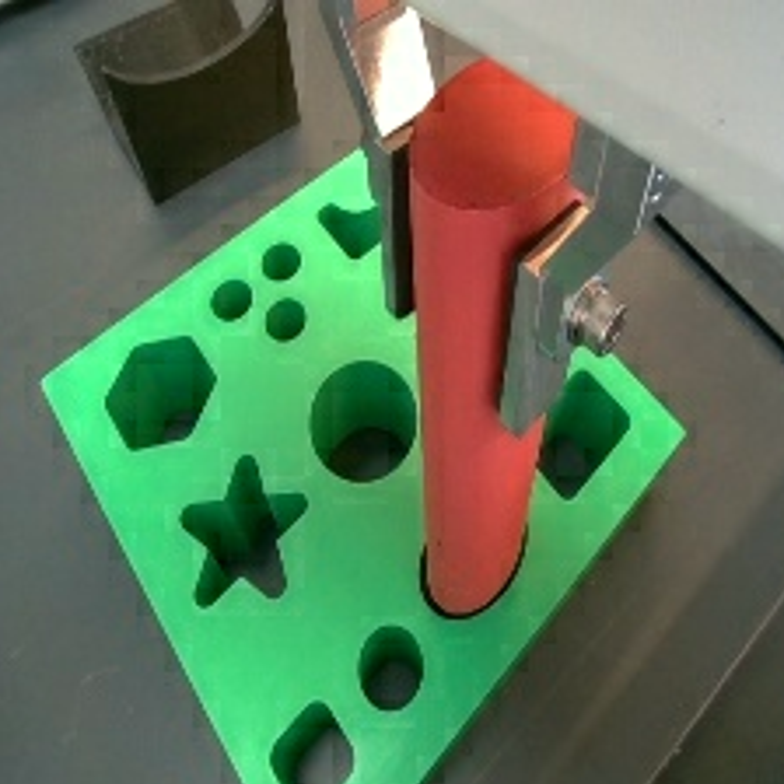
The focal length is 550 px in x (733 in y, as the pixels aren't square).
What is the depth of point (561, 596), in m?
0.239
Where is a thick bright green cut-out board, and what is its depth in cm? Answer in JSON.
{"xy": [271, 673], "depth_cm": 22.3}
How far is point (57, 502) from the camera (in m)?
0.301
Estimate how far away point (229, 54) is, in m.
0.361
